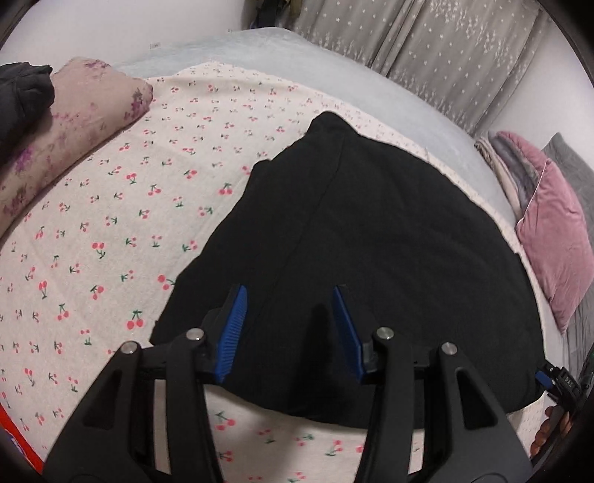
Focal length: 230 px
The spot at pixel (x=147, y=245) vs the spot at pixel (x=459, y=154): is the first one nearer the camera? yep
How far away does the spot at pixel (x=456, y=110) sit from the point where this was shot? Measure in centimeters. about 155.6 centimetres
The spot at pixel (x=325, y=43) closer than the spot at pixel (x=326, y=90)? nope
Looking at this photo, what's the depth of the spot at pixel (x=207, y=294)? Measure in centimeters. about 13.2 centimetres
The spot at pixel (x=202, y=130): less than 17 centimetres from camera? nope
